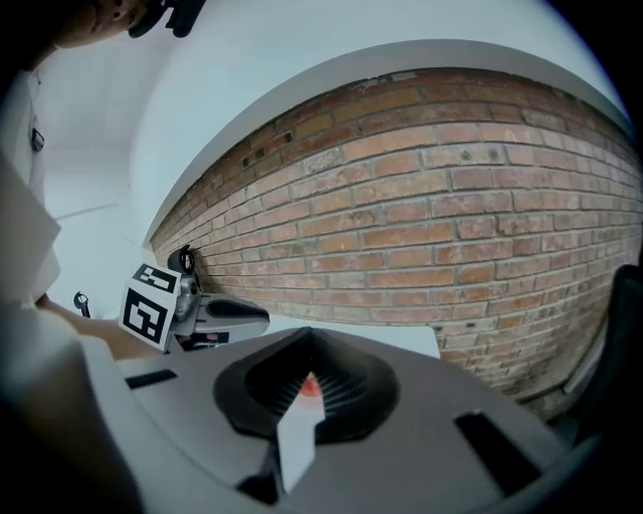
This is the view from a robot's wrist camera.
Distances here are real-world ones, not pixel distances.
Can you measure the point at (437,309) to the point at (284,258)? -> 49.7 cm
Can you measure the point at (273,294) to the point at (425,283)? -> 52.4 cm
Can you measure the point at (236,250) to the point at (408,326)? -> 69.8 cm
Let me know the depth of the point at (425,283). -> 34.9 cm
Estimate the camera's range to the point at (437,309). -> 34.9 cm
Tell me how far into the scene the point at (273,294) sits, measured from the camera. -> 58.4 cm
